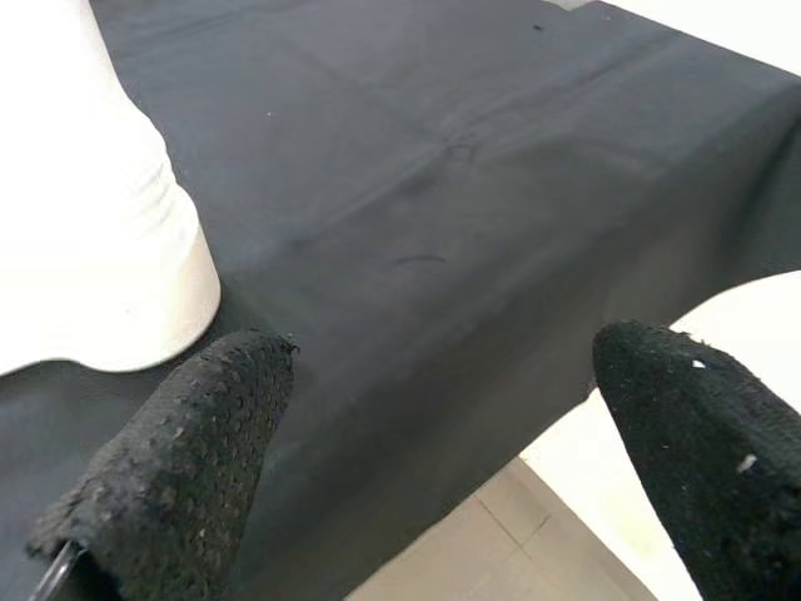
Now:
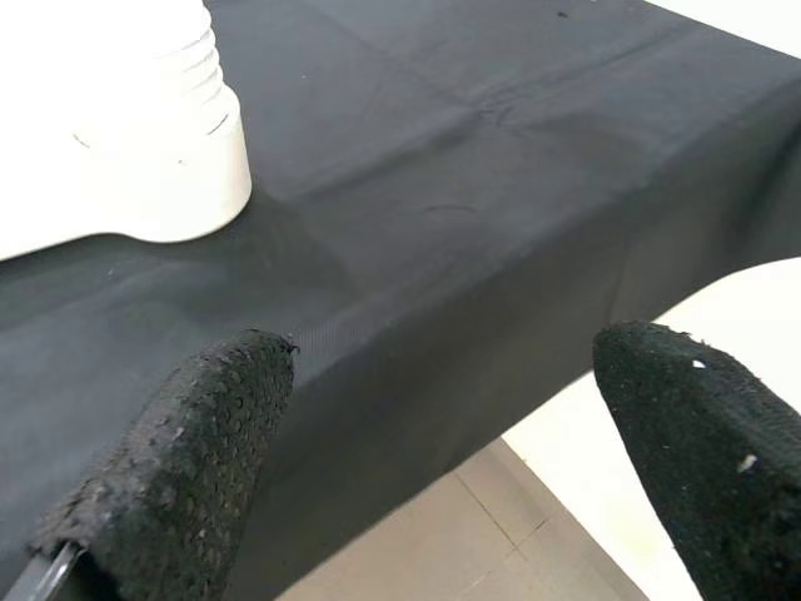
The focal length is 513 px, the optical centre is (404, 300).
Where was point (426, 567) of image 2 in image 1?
[430, 571]
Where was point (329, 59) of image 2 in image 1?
[295, 92]
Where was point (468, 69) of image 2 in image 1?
[440, 96]
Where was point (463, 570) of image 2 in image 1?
[468, 571]
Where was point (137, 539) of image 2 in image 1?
on the gripper
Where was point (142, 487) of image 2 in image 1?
on the gripper
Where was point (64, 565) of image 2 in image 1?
on the gripper
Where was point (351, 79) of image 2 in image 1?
[317, 115]
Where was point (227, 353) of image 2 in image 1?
on the gripper
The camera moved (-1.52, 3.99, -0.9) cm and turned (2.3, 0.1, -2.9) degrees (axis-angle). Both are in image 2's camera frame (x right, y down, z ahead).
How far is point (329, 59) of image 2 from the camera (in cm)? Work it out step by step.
Same point in image 1: (295, 92)
Lens distortion: small
With the camera's turn undone = (295, 92) rotated by (-2.3, -0.1, 2.9) degrees = (306, 110)
Shift in y = 110 - 59 = 51 px
Pixels from centre = 110 - 300 = -190 px
Depth = (focal length * move down - pixels from centre * move ahead) / shift = (513 * 3.99 - (-190) * (-0.9)) / 51 = (2046.87 - 171) / 51 = 1875.87 / 51 = 36.8 cm
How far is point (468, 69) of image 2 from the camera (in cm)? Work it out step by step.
Same point in image 1: (440, 96)
Lens distortion: small
With the camera's turn undone = (440, 96) rotated by (-2.3, -0.1, 2.9) degrees = (448, 122)
Shift in y = 122 - 69 = 53 px
Pixels from centre = 122 - 300 = -178 px
Depth = (focal length * move down - pixels from centre * move ahead) / shift = (513 * 3.99 - (-178) * (-0.9)) / 53 = (2046.87 - 160.2) / 53 = 1886.67 / 53 = 35.6 cm
